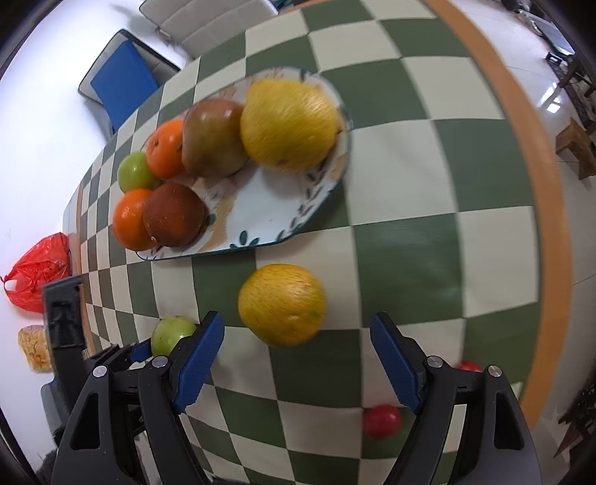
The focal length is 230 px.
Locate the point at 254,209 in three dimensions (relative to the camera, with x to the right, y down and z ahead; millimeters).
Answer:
(-33, -34, 180)

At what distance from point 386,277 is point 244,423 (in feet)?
0.721

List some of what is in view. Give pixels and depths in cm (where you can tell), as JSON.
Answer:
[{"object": "red bag", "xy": [37, 272]}, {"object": "large yellow citrus", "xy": [289, 123], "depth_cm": 10.9}, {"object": "russet apple", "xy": [214, 138], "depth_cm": 13.3}]

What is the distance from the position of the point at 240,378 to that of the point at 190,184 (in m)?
0.203

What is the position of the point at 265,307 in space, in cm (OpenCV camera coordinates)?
(-1.7, 3.2, 13.0)

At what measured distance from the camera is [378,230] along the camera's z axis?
154mm

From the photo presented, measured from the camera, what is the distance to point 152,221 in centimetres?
15.8

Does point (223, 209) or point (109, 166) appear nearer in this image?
point (223, 209)

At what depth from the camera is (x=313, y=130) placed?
0.370 feet

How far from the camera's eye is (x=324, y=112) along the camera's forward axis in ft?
0.370

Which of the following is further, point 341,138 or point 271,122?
point 341,138

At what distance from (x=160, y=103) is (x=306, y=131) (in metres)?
0.314

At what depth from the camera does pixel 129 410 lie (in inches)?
3.41

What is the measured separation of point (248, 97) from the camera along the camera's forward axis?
0.117 meters

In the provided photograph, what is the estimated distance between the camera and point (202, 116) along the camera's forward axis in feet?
0.424

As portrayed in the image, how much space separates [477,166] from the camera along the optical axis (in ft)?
0.400

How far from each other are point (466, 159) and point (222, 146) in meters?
0.177
